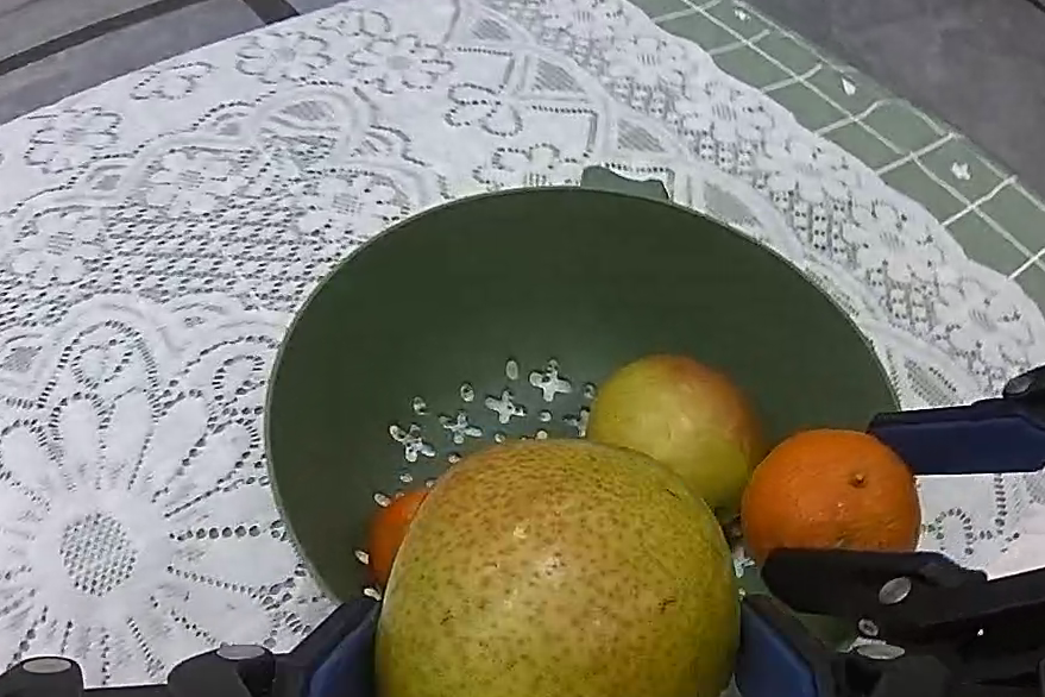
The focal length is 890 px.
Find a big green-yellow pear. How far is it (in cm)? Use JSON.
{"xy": [556, 630], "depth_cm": 11.8}
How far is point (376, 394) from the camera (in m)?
0.317
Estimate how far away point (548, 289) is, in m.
0.344
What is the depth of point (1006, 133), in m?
1.379
